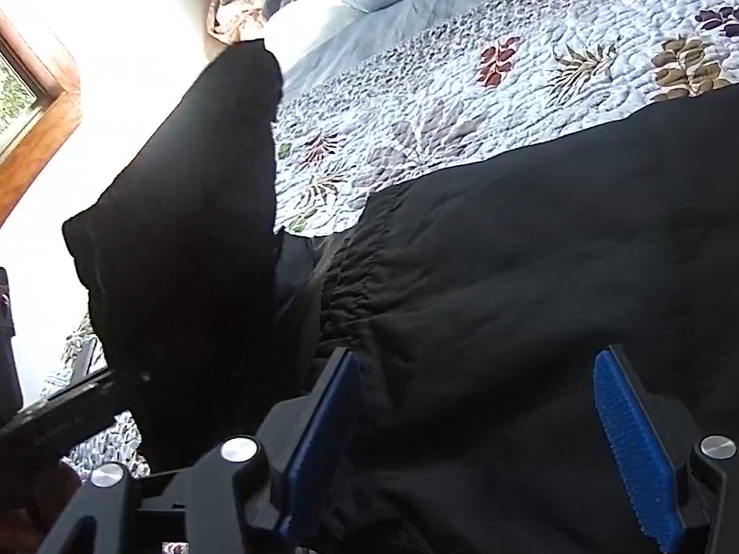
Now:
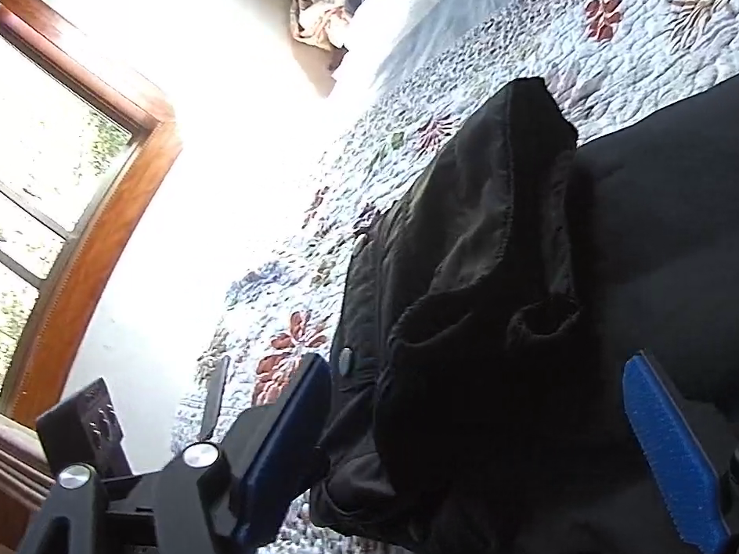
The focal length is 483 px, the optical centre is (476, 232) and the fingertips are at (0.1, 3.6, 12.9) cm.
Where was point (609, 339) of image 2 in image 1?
[437, 337]
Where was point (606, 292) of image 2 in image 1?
[429, 300]
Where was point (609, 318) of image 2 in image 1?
[439, 320]
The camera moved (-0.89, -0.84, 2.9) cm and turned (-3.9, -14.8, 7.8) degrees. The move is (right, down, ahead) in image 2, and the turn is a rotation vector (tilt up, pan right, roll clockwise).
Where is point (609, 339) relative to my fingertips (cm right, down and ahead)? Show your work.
Match in image 1: (437, 337)
Lens distortion: too large to triangulate
Depth by eye ≈ 16.0 cm
Right of the camera ≈ 4.6 cm
Down from the camera ≈ 3.7 cm
Offset = (right, down, depth) − fingertips = (4.6, 3.7, 16.0) − (0.1, 3.6, 12.9) = (4.5, 0.1, 3.1) cm
Is that point where the fingertips would close? no
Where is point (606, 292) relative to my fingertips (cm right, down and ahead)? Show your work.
Match in image 1: (429, 300)
Lens distortion: too large to triangulate
Depth by eye ≈ 17.1 cm
Right of the camera ≈ 4.8 cm
Down from the camera ≈ 2.2 cm
Offset = (right, down, depth) − fingertips = (4.8, 2.2, 17.1) − (0.1, 3.6, 12.9) = (4.7, -1.4, 4.2) cm
Is that point where the fingertips would close? no
